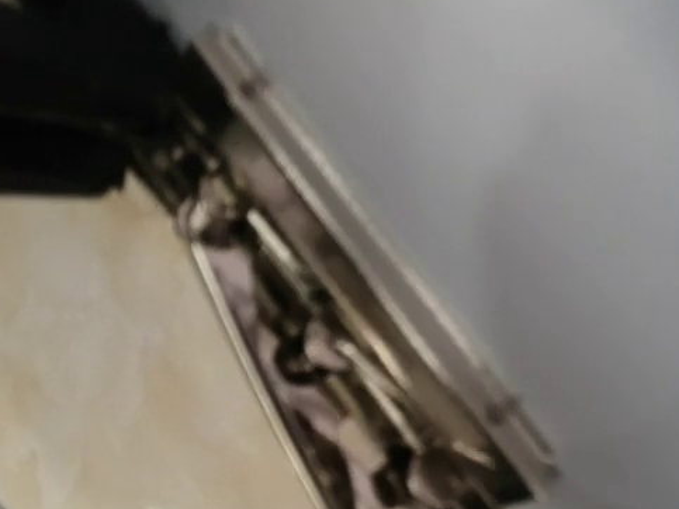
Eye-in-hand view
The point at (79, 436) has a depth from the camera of 11.7 cm.
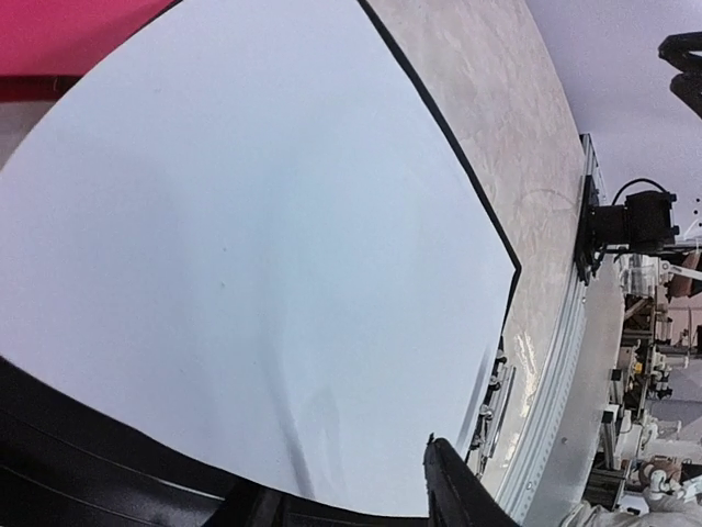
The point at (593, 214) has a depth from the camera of 51.4 cm.
